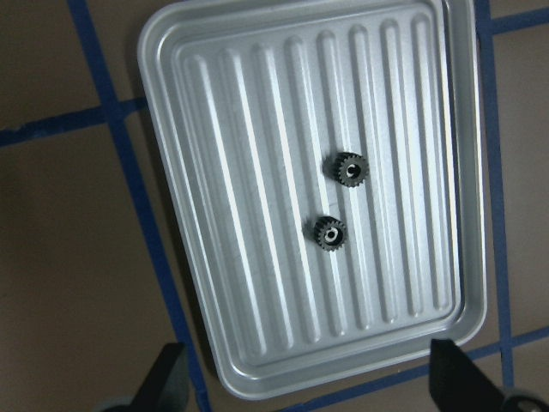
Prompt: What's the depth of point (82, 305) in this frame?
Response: Approximately 0.264 m.

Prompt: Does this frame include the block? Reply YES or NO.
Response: NO.

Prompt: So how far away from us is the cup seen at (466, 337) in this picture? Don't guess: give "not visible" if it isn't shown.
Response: not visible

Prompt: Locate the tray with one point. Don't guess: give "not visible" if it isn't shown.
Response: (223, 214)

